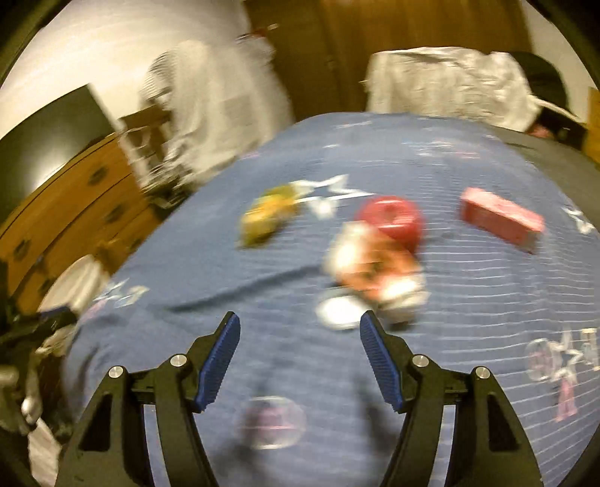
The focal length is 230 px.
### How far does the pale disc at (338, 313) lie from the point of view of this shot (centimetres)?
20.0

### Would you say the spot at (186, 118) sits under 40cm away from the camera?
No

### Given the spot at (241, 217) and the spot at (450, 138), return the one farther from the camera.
spot at (450, 138)

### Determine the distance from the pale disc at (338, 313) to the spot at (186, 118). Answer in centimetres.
133.3

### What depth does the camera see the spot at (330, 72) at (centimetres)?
176.9

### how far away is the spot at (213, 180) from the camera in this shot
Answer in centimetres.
56.5

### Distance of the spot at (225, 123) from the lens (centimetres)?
112.5

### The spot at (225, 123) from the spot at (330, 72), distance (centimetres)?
147.0

